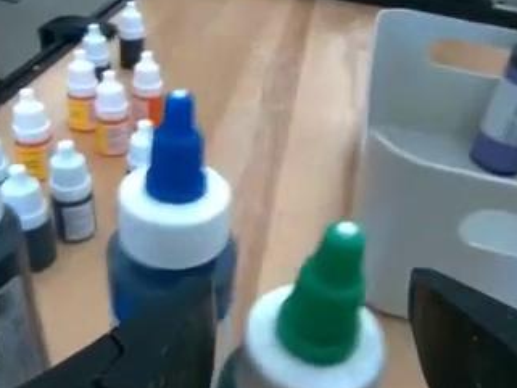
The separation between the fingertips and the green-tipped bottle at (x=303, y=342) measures 22 mm.
